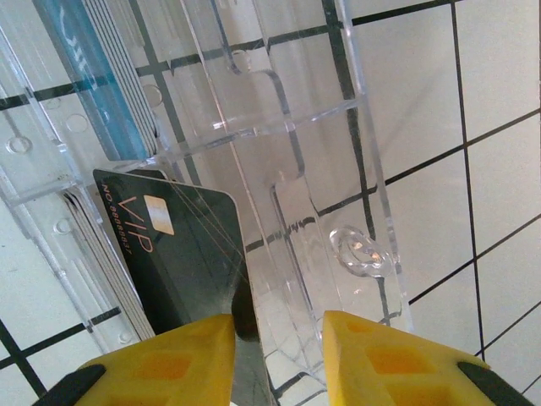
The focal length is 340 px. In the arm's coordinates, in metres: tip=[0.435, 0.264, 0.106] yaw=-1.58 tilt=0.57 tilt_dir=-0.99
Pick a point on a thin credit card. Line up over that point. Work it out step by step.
Thin credit card: pixel (177, 232)
Where the gripper would land: (193, 250)
Error right in the picture ≈ -0.022 m
Error up in the picture ≈ 0.028 m
Picture right, in the arm's axes = (cos(yaw), sin(yaw)) = (cos(-1.58), sin(-1.58)) = (-0.009, -1.000)
Picture up, in the arm's axes = (-sin(yaw), cos(yaw)) = (1.000, -0.009)
Move = error right × picture right + error up × picture up = -0.022 × (-0.009, -1.000) + 0.028 × (1.000, -0.009) = (0.028, 0.022) m
Target = tip + move = (0.435, 0.264) + (0.028, 0.022) = (0.463, 0.286) m
Length of the move = √(0.028² + 0.022²) = 0.036 m
Already lined up (within 0.02 m)? 0.036 ≥ 0.02, so no
